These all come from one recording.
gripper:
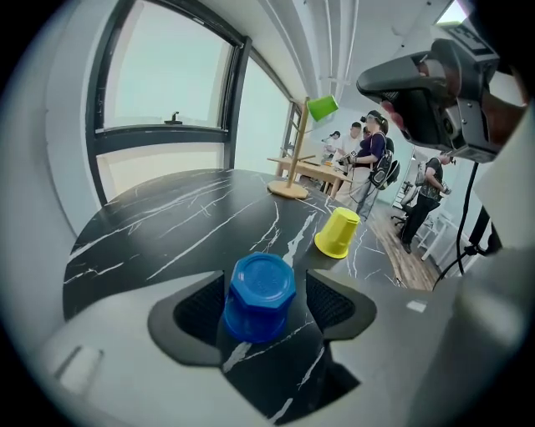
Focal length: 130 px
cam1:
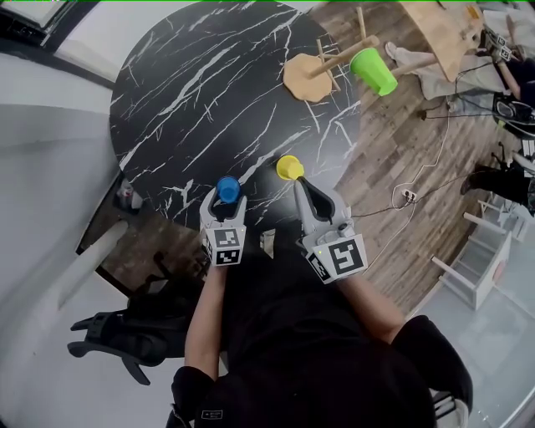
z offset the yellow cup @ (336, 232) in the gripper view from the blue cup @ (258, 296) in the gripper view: 114 mm
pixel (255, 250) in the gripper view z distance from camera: 199 mm
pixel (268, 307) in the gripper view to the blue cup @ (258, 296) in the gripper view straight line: 12 mm
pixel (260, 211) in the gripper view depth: 307 mm
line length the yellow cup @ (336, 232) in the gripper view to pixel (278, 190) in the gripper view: 260 mm
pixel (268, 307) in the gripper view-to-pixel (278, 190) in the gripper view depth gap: 342 mm
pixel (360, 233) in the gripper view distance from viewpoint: 298 mm
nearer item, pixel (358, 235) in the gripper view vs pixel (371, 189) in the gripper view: pixel (358, 235) in the gripper view
